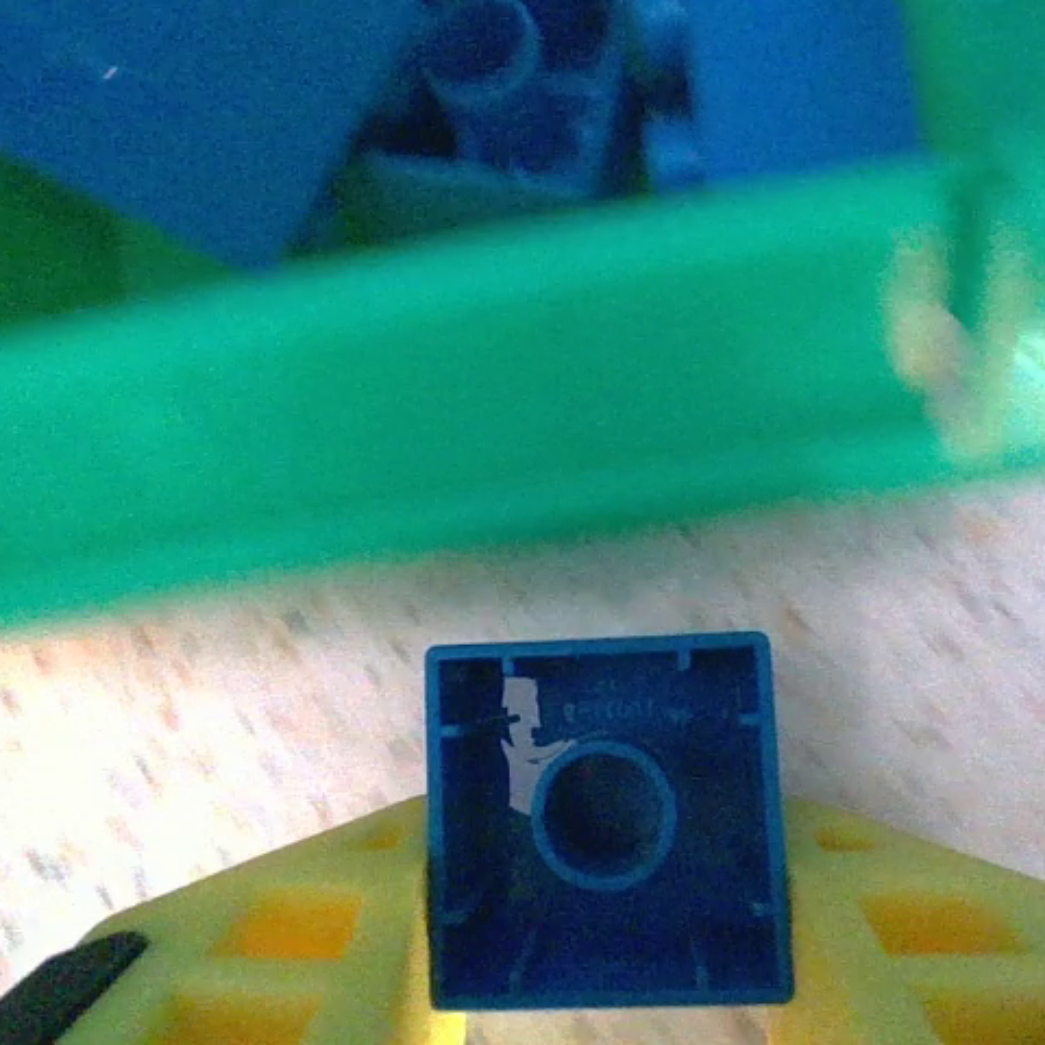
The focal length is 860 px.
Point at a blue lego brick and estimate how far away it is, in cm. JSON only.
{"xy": [608, 837], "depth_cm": 8.8}
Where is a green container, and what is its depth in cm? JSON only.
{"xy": [129, 419], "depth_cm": 6.8}
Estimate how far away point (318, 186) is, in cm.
8.6
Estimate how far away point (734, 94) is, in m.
0.074
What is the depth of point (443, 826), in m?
0.076
